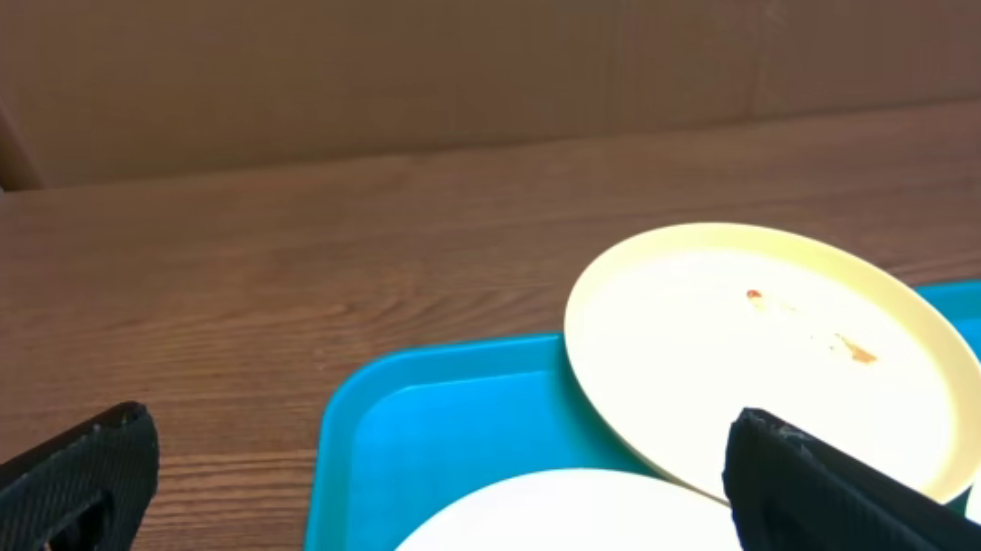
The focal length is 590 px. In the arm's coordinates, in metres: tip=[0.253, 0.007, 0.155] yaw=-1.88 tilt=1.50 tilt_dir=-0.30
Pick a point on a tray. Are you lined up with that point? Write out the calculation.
Tray: pixel (439, 425)
Spot straight below the gripper: below the image
Gap right in the image ≈ -0.015 m
Gap up in the image ≈ 0.146 m
Image right, in the arm's axes = (cos(yaw), sin(yaw)) = (cos(-1.88), sin(-1.88)) = (-0.304, -0.953)
Image up, in the arm's axes = (-sin(yaw), cos(yaw)) = (0.953, -0.304)
Move = gap right × image right + gap up × image up = -0.015 × (-0.304, -0.953) + 0.146 × (0.953, -0.304) = (0.144, -0.030) m
Goal = tip + move = (0.253, 0.007) + (0.144, -0.030) = (0.397, -0.023) m
Distance to move = √(0.144² + (-0.030)²) = 0.147 m
Lined up (within 0.02 m)? 0.147 ≥ 0.02, so no
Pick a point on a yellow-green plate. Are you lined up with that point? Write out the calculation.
Yellow-green plate: pixel (777, 352)
Spot straight below the gripper: below the image
Gap right in the image ≈ 0.165 m
Gap up in the image ≈ 0.170 m
Image right, in the arm's axes = (cos(yaw), sin(yaw)) = (cos(-1.88), sin(-1.88)) = (-0.304, -0.953)
Image up, in the arm's axes = (-sin(yaw), cos(yaw)) = (0.953, -0.304)
Move = gap right × image right + gap up × image up = 0.165 × (-0.304, -0.953) + 0.170 × (0.953, -0.304) = (0.112, -0.209) m
Goal = tip + move = (0.253, 0.007) + (0.112, -0.209) = (0.365, -0.202) m
Distance to move = √(0.112² + (-0.209)²) = 0.237 m
Lined up (within 0.02 m)? 0.237 ≥ 0.02, so no
